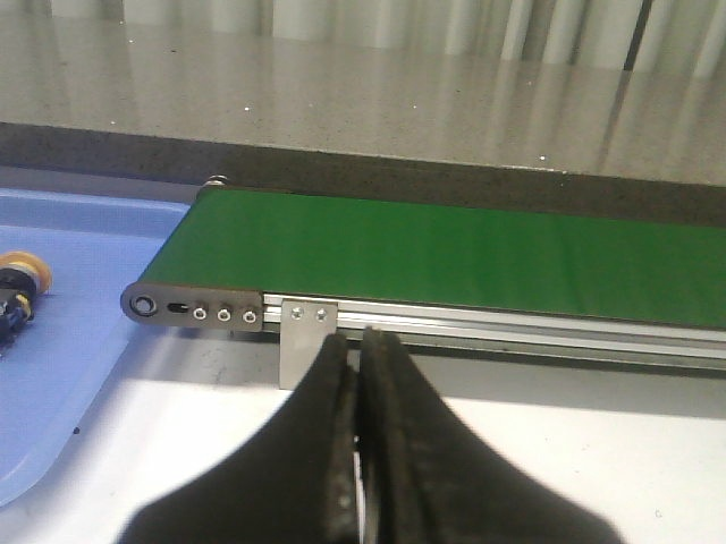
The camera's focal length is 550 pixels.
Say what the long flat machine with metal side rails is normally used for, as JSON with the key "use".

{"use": "moving items along from one place to another"}

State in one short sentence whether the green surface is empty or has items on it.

The green surface is empty.

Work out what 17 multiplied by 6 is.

It is 102

Based on this photo, what's the distance between the blue tray at x=79, y=341 and point x=183, y=358?

2.8 inches.

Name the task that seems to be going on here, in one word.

Sorting

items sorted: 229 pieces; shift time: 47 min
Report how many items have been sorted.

229 pieces

What's the depth to the spot at x=19, y=285?

15.2 inches.

Say how far the spot at x=19, y=285 is from point x=615, y=230.

17.4 inches.

